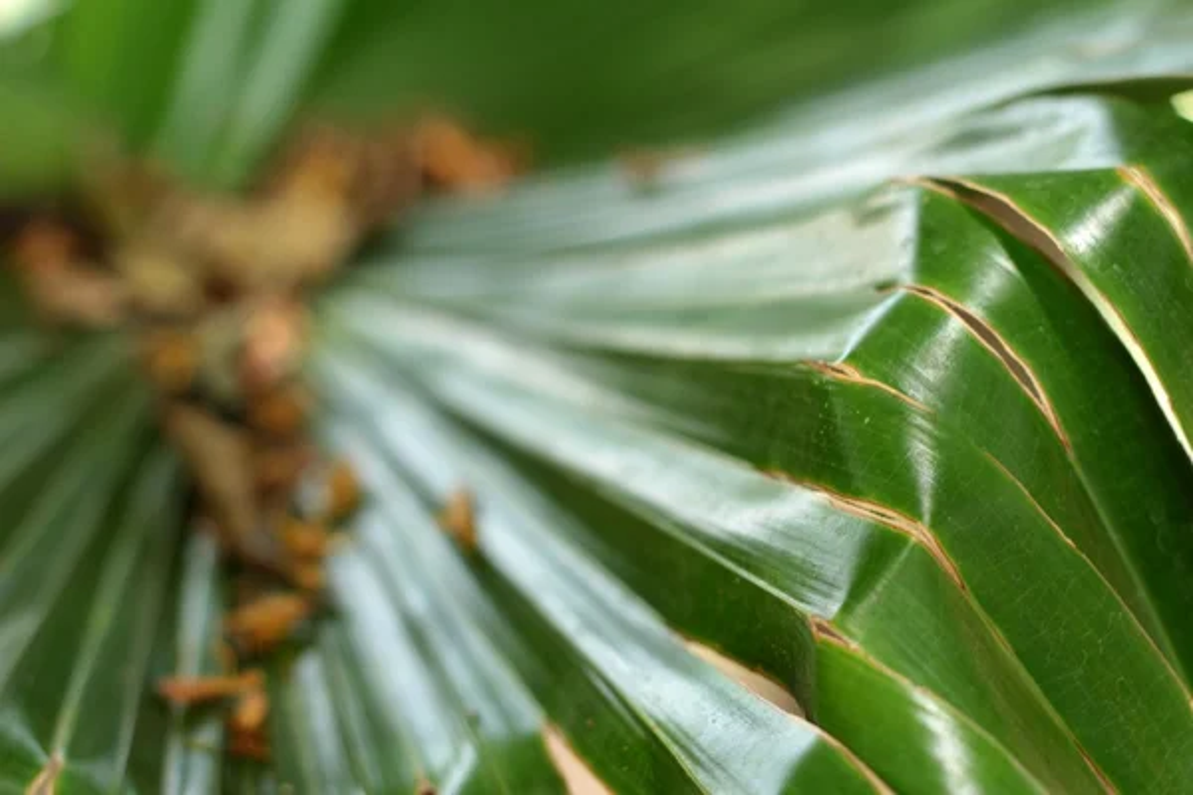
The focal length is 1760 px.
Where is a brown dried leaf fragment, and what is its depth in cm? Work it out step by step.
Pixel: (219, 474)
Edges: (185, 404), (257, 557)
Size in the image = √((257 - 185)² + (557 - 404)²) = 169 px
Physical size ≈ 4.0 cm
Depth = focal length · physical size / size in the image = 1760 · 4.0 / 169 = 41.7 cm
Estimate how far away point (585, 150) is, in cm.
53.5
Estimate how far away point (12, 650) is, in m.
0.35
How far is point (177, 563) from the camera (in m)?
0.40
